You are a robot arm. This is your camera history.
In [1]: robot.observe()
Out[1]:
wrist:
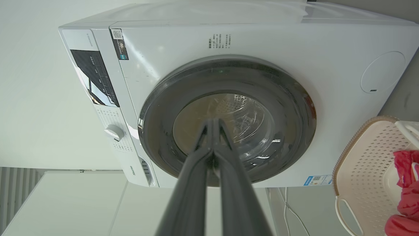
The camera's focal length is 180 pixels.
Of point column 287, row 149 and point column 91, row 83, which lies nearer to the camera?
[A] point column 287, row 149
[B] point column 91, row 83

B

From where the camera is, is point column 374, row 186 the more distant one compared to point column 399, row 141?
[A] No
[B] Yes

B

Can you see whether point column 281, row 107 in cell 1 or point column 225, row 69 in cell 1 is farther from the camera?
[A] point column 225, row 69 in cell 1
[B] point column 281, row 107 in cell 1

B

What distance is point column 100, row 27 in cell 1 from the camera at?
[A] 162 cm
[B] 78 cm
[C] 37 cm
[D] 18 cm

C

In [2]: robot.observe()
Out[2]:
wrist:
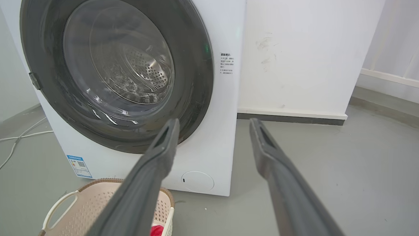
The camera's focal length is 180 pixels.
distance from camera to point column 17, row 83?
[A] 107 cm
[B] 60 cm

A

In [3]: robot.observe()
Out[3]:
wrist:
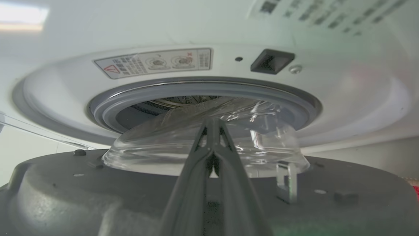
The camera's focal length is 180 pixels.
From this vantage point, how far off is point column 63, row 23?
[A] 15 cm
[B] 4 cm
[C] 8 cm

C

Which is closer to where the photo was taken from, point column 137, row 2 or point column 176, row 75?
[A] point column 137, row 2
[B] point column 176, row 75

A

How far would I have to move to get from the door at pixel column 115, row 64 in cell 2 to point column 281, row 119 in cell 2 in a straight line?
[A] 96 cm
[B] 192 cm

A

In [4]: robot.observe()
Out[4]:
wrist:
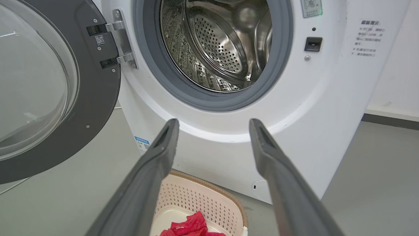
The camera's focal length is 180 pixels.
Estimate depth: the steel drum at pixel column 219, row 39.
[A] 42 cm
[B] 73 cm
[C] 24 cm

B

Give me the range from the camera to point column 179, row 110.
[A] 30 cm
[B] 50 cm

B

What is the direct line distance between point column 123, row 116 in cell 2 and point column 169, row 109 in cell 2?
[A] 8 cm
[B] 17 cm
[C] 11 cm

B

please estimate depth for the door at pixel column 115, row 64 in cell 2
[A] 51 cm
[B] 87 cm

A

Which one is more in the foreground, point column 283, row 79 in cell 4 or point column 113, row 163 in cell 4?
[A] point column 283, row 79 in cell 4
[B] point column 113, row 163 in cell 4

A

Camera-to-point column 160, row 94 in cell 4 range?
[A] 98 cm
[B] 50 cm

B

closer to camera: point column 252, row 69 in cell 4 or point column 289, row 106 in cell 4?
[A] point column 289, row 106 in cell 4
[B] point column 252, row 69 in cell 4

A

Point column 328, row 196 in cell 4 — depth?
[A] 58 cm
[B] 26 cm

A

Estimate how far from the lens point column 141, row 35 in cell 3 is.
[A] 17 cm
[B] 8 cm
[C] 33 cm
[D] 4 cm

B

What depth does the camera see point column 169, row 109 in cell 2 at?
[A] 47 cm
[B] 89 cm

A

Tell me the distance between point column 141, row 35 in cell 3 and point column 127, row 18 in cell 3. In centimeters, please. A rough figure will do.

1 cm

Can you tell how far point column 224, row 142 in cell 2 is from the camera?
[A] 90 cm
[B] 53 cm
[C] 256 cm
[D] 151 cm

B

